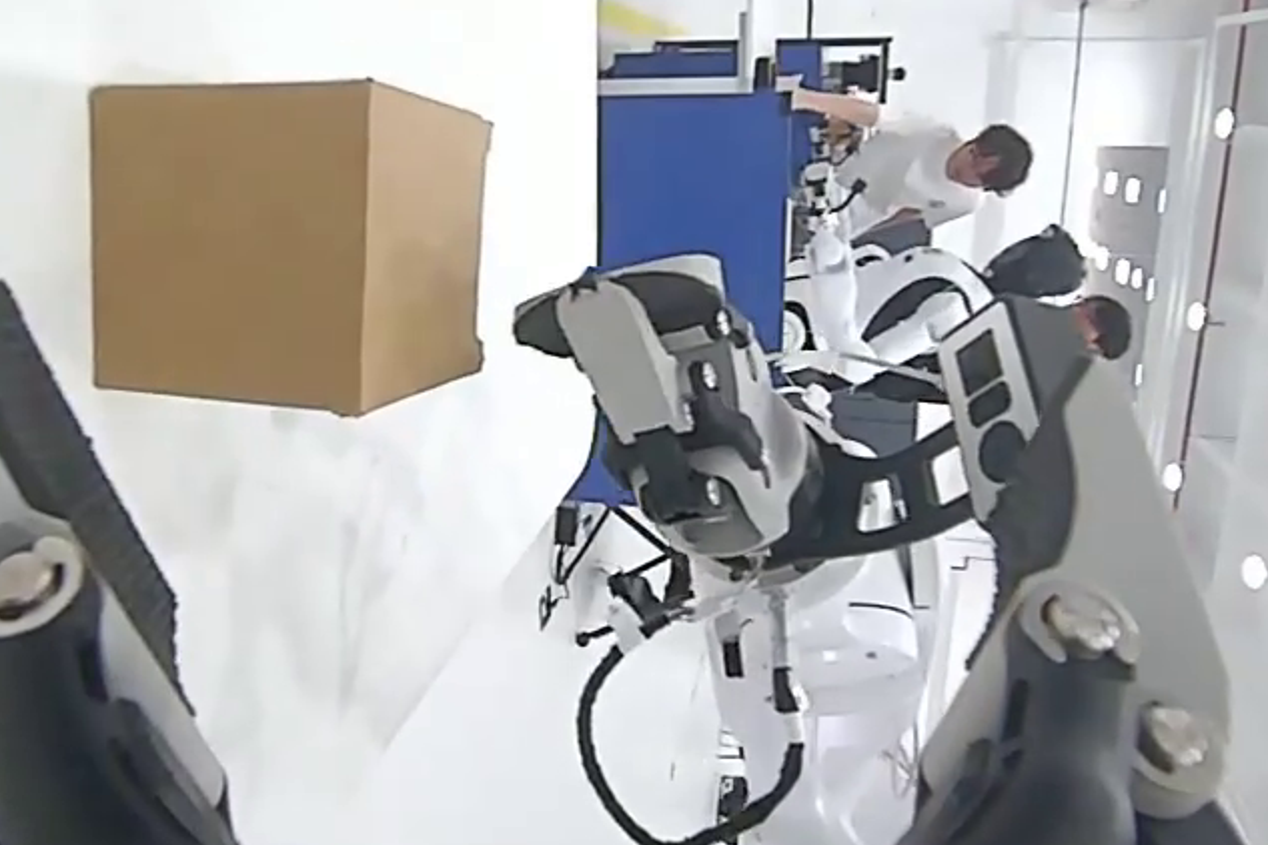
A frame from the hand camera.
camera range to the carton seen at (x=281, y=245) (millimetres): 237
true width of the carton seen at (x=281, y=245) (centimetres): 10.8
